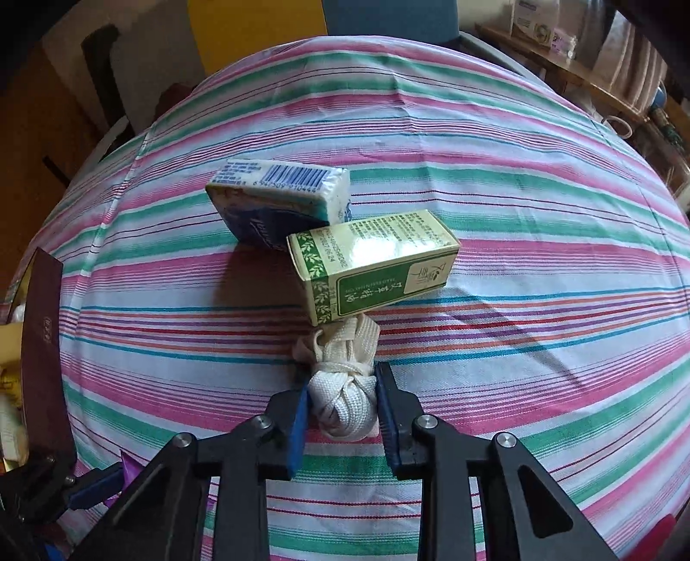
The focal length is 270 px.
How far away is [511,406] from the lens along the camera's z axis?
10.8 cm

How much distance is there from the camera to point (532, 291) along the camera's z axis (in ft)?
0.425

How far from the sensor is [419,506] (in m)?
0.095

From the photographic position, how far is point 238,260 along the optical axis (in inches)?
6.22

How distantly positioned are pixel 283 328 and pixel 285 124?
0.201 metres

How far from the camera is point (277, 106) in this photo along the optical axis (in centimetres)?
21.9

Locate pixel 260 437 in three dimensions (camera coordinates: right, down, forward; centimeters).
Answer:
(-2.5, 4.1, 7.1)

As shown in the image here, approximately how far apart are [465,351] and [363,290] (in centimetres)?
6.3

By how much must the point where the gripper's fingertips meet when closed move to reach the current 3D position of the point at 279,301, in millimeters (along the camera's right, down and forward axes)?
(-36, -37, 15)

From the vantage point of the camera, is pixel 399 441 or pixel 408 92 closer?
pixel 399 441

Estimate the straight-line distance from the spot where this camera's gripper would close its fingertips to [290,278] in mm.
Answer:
62

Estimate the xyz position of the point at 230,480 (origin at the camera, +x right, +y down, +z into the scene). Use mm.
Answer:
(-29, 46, 52)

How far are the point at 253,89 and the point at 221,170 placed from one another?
20.2 cm

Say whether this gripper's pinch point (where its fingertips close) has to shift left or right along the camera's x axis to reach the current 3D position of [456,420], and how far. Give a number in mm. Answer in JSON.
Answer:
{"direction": "right", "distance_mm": 53}

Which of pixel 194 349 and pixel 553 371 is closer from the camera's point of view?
pixel 553 371

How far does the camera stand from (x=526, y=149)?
6.79 inches

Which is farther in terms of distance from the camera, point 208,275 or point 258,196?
point 208,275

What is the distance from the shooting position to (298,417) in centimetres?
8.6

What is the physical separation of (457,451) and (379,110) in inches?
10.48

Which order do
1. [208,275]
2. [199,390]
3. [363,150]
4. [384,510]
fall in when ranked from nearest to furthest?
[384,510] < [199,390] < [208,275] < [363,150]

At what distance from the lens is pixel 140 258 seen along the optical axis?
172 millimetres

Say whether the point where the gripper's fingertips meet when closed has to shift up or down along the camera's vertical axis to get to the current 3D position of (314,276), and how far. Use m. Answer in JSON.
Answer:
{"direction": "up", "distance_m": 0.046}

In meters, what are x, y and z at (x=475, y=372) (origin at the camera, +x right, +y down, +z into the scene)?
(0.066, 0.035, 0.118)

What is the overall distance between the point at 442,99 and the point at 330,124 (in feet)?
0.415

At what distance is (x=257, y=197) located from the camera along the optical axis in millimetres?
113

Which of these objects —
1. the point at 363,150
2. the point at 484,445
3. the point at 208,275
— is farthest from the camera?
the point at 363,150

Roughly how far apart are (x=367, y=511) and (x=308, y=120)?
0.300 m
